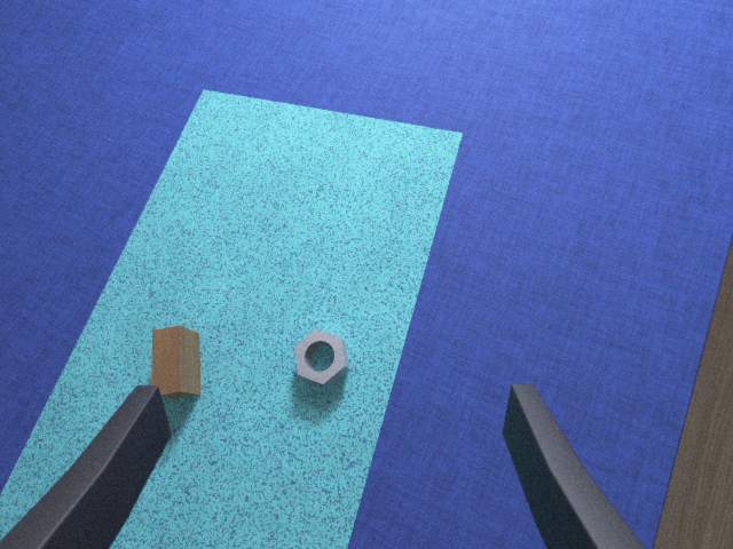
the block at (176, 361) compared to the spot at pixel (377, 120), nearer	block at (176, 361)
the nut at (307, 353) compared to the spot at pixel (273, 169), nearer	nut at (307, 353)
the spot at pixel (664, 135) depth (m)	0.392
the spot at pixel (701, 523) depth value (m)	1.013
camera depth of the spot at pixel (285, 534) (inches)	12.7
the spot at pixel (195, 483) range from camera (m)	0.343
